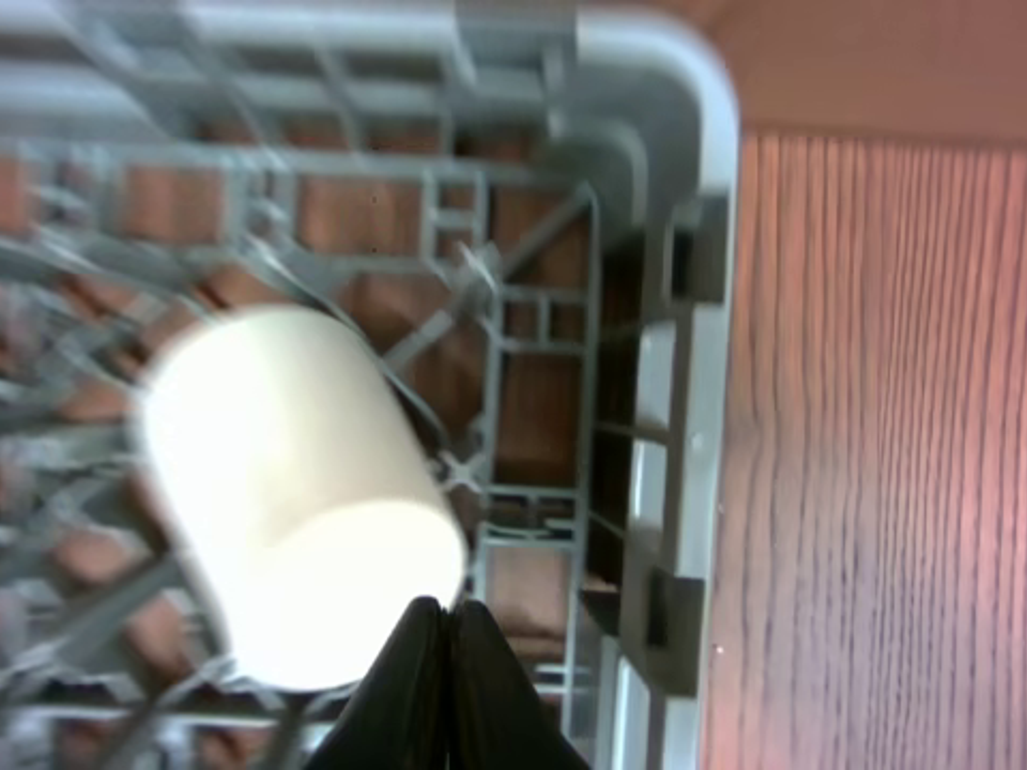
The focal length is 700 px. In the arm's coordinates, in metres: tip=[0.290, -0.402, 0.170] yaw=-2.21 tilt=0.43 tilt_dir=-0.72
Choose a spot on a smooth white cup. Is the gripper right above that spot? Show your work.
Smooth white cup: at (300, 503)
Spot straight below the gripper: (435, 534)
Gap right in the image ≈ -0.029 m
Gap up in the image ≈ 0.009 m
Image right, in the arm's axes = (cos(yaw), sin(yaw)) = (cos(-2.21), sin(-2.21)) = (-0.597, -0.803)
Image up, in the arm's axes = (-sin(yaw), cos(yaw)) = (0.803, -0.597)
Move = gap right × image right + gap up × image up = -0.029 × (-0.597, -0.803) + 0.009 × (0.803, -0.597) = (0.025, 0.018) m
New position = tip + move = (0.290, -0.402) + (0.025, 0.018) = (0.315, -0.384) m
Length of the move = √(0.025² + 0.018²) = 0.031 m
Lined up (within 0.02 m)? 0.031 ≥ 0.02, so no
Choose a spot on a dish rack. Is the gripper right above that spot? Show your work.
Dish rack: at (666, 321)
Spot straight below the gripper: (435, 534)
Gap right in the image ≈ 0.063 m
Gap up in the image ≈ 0.052 m
Image right, in the arm's axes = (cos(yaw), sin(yaw)) = (cos(-2.21), sin(-2.21)) = (-0.597, -0.803)
Image up, in the arm's axes = (-sin(yaw), cos(yaw)) = (0.803, -0.597)
Move = gap right × image right + gap up × image up = 0.063 × (-0.597, -0.803) + 0.052 × (0.803, -0.597) = (0.004, -0.082) m
New position = tip + move = (0.290, -0.402) + (0.004, -0.082) = (0.294, -0.484) m
Length of the move = √(0.004² + (-0.082)²) = 0.082 m
Lined up (within 0.02 m)? 0.082 ≥ 0.02, so no
